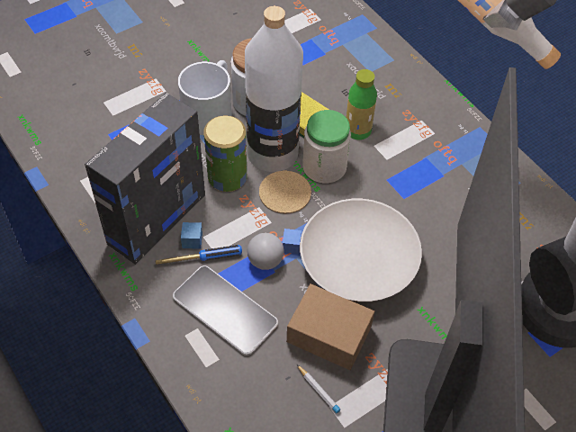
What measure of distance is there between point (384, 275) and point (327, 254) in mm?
96

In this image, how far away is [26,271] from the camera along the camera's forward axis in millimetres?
2310

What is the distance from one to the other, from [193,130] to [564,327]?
616mm

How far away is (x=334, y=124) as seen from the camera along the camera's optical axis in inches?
53.85

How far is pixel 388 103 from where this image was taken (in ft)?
5.065

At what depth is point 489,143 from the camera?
1.095m

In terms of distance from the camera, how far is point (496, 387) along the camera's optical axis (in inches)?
34.13

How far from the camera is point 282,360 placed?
125.2 cm

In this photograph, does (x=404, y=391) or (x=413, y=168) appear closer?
(x=404, y=391)

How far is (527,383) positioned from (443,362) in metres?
0.231

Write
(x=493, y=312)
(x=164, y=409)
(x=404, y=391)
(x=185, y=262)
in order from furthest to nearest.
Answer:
(x=164, y=409), (x=185, y=262), (x=404, y=391), (x=493, y=312)

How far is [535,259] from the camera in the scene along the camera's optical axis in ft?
3.989

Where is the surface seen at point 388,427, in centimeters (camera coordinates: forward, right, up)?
(118.8, 13.9, -29.2)

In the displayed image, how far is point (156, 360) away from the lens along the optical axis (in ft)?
4.093

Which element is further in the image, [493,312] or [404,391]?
[404,391]

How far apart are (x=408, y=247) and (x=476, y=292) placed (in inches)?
11.70

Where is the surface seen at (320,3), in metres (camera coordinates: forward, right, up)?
(1.692, 0.065, 0.419)

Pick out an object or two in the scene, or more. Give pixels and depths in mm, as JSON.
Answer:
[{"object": "coaster", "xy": [284, 192], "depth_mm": 1421}, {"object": "bottle", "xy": [362, 104], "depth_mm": 1420}]
